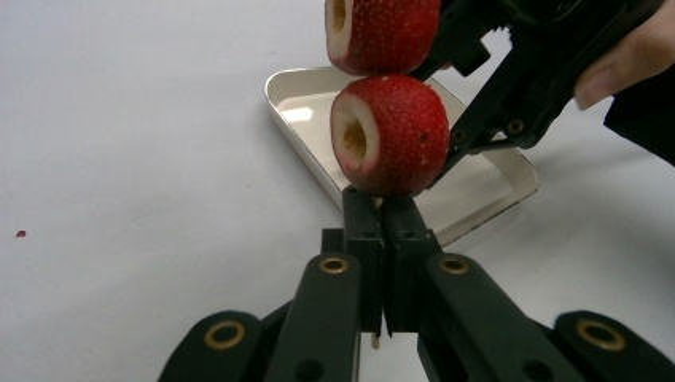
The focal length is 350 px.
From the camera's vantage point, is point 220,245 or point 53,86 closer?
point 220,245

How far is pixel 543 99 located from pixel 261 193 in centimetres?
13.1

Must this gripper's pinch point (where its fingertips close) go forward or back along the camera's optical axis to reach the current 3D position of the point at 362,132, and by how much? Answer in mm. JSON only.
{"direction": "back", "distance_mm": 19}

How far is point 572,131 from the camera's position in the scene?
34.0cm

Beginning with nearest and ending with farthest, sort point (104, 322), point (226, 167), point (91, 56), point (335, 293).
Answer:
point (335, 293) < point (104, 322) < point (226, 167) < point (91, 56)

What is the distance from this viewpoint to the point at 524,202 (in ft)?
0.782

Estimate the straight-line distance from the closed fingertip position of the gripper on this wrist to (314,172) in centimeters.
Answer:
8.0

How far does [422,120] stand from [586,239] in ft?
0.710

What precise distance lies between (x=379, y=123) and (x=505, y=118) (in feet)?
0.270

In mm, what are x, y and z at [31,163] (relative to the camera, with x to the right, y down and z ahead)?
(-137, -13, 153)

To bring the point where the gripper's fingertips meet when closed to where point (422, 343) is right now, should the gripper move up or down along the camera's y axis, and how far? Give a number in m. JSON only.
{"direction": "down", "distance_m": 0.025}

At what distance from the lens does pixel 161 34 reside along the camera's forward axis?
9.83 inches

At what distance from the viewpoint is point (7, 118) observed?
16.5 centimetres

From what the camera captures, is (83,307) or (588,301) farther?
(588,301)

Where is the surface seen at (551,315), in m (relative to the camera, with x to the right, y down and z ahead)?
(0.111, 0.065, 0.179)

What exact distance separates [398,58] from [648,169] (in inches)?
14.74

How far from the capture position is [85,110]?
0.182m

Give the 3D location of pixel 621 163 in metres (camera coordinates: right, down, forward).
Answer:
(0.268, -0.027, 0.323)

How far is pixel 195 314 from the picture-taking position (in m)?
0.130

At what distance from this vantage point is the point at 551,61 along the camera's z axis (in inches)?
4.97

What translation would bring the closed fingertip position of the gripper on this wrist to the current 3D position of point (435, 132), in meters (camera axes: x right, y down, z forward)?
(0.013, -0.021, -0.032)

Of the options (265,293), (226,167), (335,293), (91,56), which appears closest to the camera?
(335,293)

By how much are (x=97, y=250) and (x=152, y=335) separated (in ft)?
0.139

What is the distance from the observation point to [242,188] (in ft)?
0.581

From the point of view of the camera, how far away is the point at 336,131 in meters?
0.098

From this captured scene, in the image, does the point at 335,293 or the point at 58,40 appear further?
the point at 58,40

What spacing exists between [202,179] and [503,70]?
145mm
